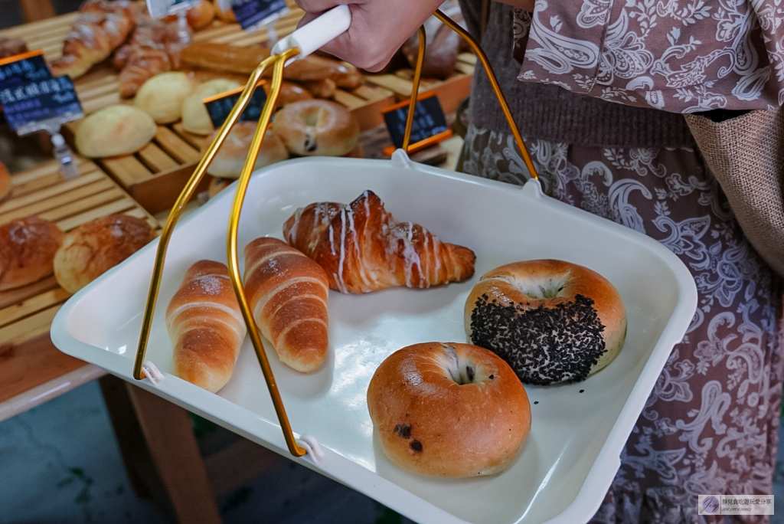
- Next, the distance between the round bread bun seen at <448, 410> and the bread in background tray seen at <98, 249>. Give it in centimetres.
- 38.5 centimetres.
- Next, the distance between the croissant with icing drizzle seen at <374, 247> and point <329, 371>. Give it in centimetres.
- 11.8 centimetres.
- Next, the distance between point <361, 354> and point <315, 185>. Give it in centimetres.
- 20.3 centimetres.
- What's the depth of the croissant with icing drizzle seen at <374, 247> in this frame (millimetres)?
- 740 millimetres.
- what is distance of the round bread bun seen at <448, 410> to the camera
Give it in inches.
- 23.6 inches.
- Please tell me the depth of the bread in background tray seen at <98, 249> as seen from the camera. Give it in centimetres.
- 82.9 centimetres.
